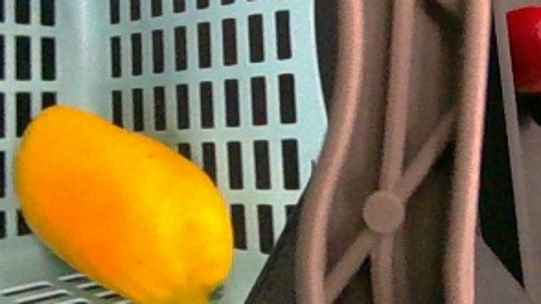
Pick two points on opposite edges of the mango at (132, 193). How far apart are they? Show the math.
True span ~ 6.5 cm
Edge pixels: (86, 275), (161, 142)
Apparent span = sqrt((161 - 86)**2 + (275 - 142)**2) = 153 px
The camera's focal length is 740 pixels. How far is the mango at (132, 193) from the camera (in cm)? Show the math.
Distance = focal length * true span / apparent span = 740 * 6.5 / 153 = 31.4 cm
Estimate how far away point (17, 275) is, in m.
0.326
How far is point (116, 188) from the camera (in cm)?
31.0
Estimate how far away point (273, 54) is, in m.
0.313
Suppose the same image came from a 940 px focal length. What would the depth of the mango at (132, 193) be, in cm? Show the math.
Distance = focal length * true span / apparent span = 940 * 6.5 / 153 = 39.9 cm
